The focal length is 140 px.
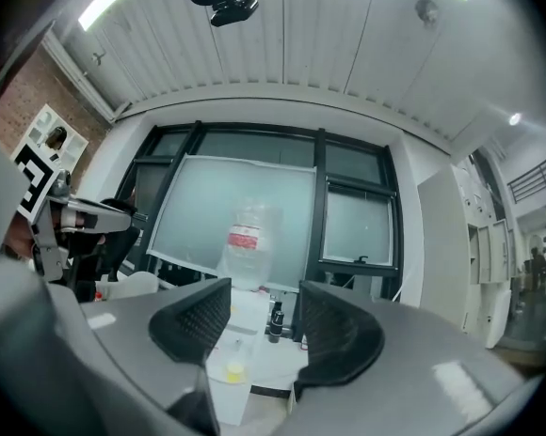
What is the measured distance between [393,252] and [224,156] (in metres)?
2.165

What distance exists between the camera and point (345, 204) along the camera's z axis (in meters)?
1.349

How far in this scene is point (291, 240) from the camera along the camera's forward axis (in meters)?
1.276

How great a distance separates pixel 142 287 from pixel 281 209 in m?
0.869

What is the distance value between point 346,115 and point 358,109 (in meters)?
0.177

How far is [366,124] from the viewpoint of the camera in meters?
1.297

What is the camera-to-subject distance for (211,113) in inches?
57.92

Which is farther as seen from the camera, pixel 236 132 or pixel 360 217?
pixel 236 132

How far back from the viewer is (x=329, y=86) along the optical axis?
3.917ft

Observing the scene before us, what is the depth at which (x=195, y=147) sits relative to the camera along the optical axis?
1.623m

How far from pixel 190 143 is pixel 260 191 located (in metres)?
1.180

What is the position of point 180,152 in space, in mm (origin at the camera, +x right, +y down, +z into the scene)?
(-1125, -791, 1424)

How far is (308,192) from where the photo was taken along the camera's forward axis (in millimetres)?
1395

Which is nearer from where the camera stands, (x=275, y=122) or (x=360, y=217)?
(x=360, y=217)

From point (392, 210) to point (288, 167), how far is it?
1.224 metres

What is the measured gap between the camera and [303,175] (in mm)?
1448

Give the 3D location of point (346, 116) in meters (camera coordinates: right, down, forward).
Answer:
(0.843, -1.126, 1.275)

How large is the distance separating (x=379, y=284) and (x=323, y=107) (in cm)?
201.8

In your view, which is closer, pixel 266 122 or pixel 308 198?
pixel 308 198

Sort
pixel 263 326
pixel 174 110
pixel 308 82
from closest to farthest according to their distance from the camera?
pixel 263 326 < pixel 308 82 < pixel 174 110

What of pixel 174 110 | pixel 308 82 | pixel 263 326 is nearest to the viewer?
pixel 263 326

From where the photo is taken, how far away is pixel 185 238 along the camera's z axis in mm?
1270

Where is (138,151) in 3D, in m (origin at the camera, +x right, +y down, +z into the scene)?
(-2.025, -0.987, 1.495)
